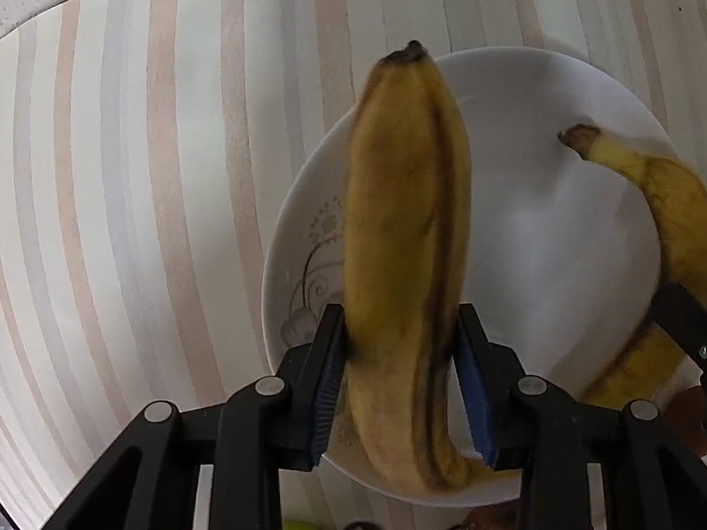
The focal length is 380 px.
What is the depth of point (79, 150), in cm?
13.5
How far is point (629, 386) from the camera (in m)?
0.136
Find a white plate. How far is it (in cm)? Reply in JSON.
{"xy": [563, 239], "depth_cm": 16.6}
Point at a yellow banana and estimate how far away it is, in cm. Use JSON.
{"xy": [409, 145], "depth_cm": 8.3}
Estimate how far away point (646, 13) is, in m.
0.171
